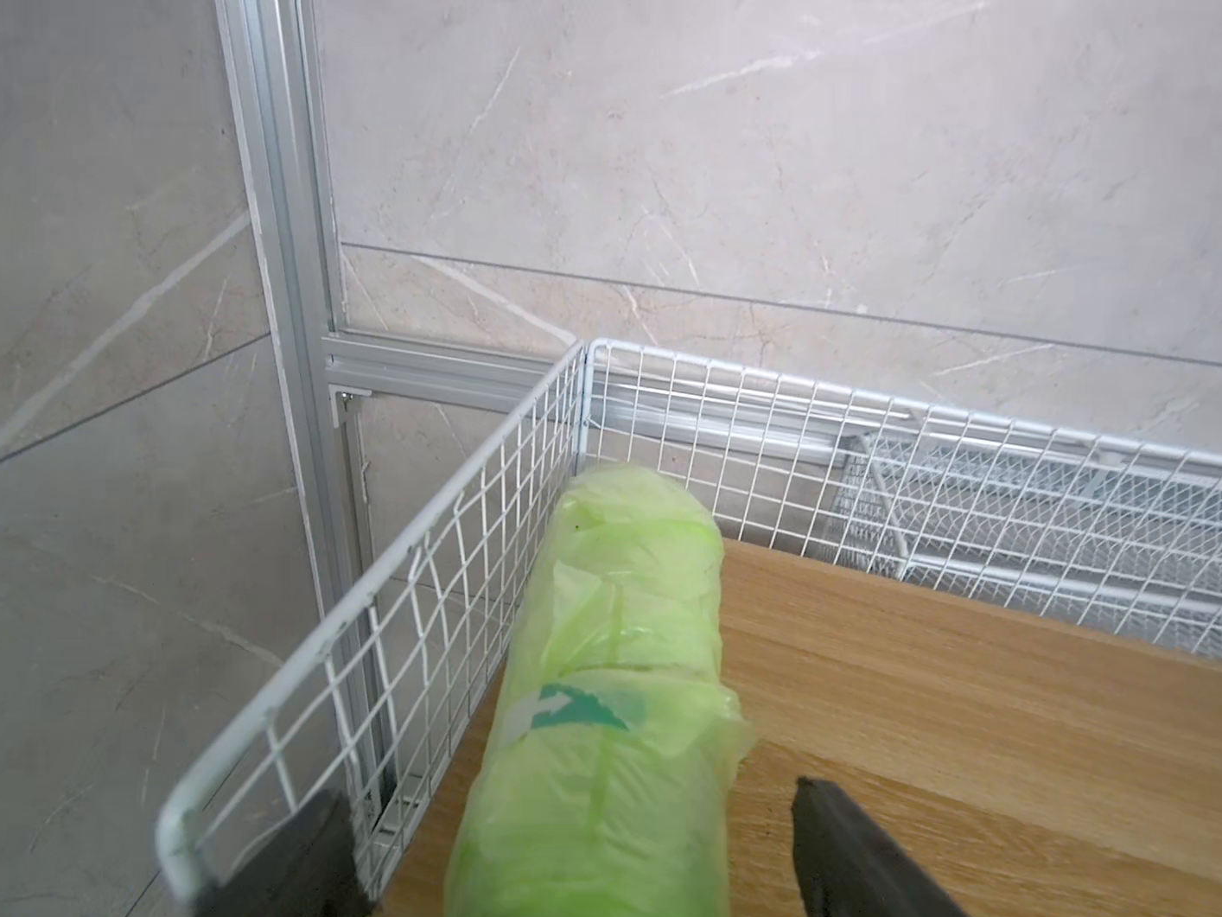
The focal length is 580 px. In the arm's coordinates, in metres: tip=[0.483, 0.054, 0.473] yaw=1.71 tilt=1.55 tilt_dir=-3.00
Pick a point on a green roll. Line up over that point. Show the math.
Green roll: pixel (584, 888)
Where the gripper would land: (574, 824)
Gap right in the picture ~ 0.000 m
Gap up in the picture ~ -0.013 m
Picture right, in the arm's axes = (cos(yaw), sin(yaw)) = (cos(1.71), sin(1.71)) = (-0.139, 0.990)
Picture up, in the arm's axes = (-sin(yaw), cos(yaw)) = (-0.990, -0.139)
Move = gap right * picture right + gap up * picture up = 0.000 * (-0.139, 0.990) + (-0.013) * (-0.990, -0.139) = (0.013, 0.002) m
New position = tip + move = (0.483, 0.054) + (0.013, 0.002) = (0.496, 0.056) m
Distance to move = sqrt(0.013**2 + 0.002**2) = 0.013 m
Lined up before the move (within 0.02 m)? 0.013 < 0.02, so yes
